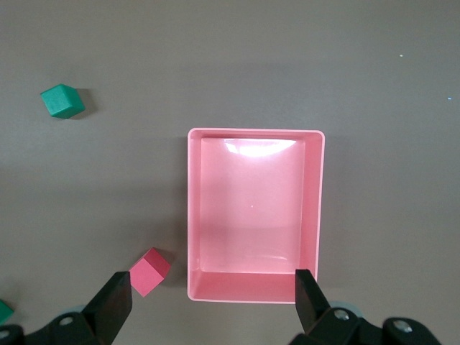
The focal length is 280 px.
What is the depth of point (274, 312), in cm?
62.3
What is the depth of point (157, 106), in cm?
58.2
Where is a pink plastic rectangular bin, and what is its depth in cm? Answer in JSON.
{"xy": [254, 179], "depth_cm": 58.9}
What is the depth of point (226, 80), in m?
0.573
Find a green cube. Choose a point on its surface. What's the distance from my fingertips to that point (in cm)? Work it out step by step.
Where the fingertips would meet: at (213, 274), depth ≈ 16.4 cm
Green cube: at (62, 102), depth ≈ 53.8 cm
Forward = object depth - fingertip depth = 53.8 - 16.4 = 37.4 cm
Right of the fingertips ≈ -31.9 cm
Down from the fingertips ≈ -19.9 cm
Straight-line distance = √(forward² + right² + down²) = √(37.4² + (-31.9)² + (-19.9)²) = 53.0 cm
